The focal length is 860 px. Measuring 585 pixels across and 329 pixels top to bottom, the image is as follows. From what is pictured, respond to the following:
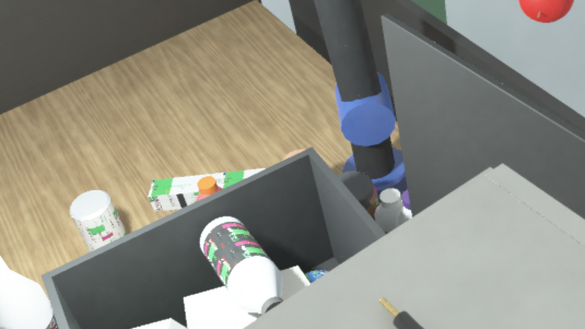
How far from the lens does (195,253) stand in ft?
3.991

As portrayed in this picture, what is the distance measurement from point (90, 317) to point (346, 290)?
29.77 inches

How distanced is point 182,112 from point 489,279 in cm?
126.6

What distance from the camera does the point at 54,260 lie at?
4.833 feet

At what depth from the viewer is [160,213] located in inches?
59.34

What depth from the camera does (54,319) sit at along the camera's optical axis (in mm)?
1178

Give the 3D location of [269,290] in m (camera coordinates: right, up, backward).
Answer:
(-0.027, -0.150, -1.041)

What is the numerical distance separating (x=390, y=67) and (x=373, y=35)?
2.503ft

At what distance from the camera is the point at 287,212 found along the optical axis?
1.251 metres

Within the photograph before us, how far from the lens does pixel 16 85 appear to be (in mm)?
1815

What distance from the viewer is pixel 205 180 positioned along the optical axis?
1.370m

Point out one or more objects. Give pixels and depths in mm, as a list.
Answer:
- can (96,219): 1357 mm
- bottle (242,266): 1069 mm

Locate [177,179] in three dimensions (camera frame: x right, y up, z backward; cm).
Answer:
(-19.8, -2.6, -150.5)

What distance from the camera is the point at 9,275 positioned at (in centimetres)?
111.7
